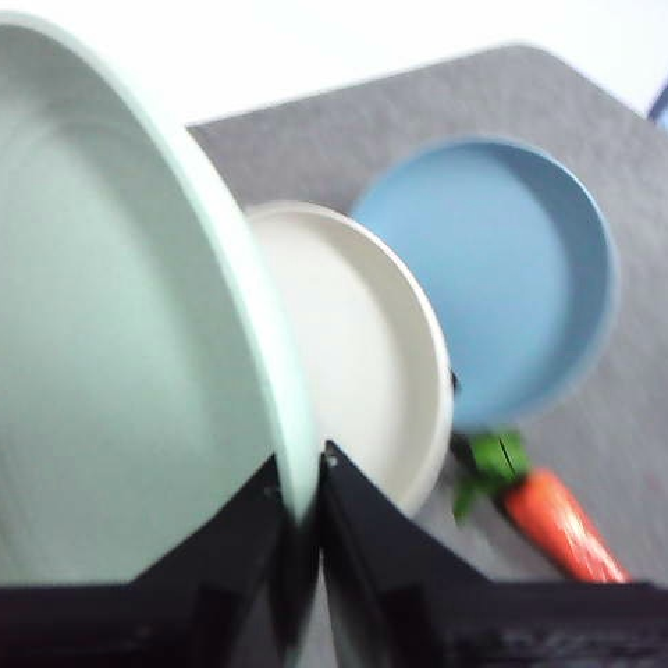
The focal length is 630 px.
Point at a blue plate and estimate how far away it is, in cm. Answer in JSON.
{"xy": [500, 233], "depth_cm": 42.1}
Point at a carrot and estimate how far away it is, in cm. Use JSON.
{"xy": [543, 508], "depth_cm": 41.0}
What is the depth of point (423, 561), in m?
0.084
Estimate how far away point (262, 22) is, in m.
0.610
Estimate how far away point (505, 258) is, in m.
0.422
